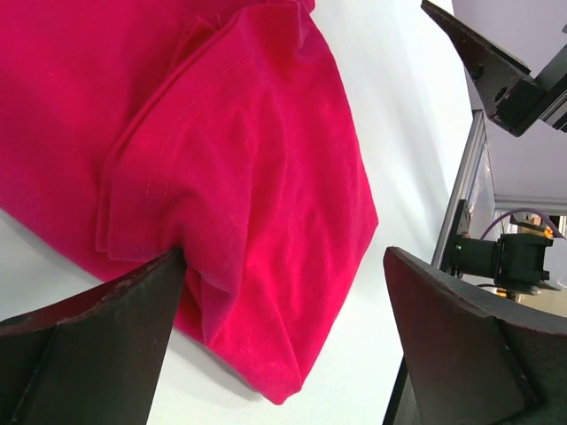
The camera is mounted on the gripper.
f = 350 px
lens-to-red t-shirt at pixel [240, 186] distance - 17.8 cm
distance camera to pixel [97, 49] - 14.0 cm
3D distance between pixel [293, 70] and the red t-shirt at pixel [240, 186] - 9.5 cm
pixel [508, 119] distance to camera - 16.5 cm
